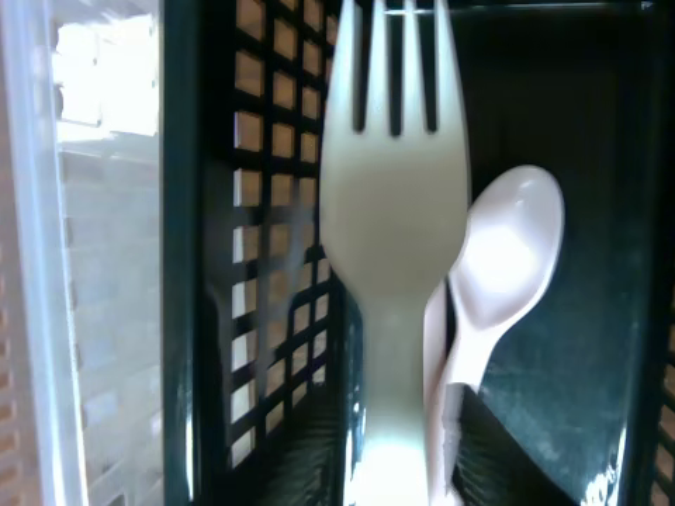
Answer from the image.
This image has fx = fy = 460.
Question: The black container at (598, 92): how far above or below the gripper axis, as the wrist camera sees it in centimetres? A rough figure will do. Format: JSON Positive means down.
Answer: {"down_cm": -6}

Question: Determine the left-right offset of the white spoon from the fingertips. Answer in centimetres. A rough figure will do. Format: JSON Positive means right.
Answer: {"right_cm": 4}

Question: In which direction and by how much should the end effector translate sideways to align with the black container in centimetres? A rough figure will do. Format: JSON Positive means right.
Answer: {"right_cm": 7}

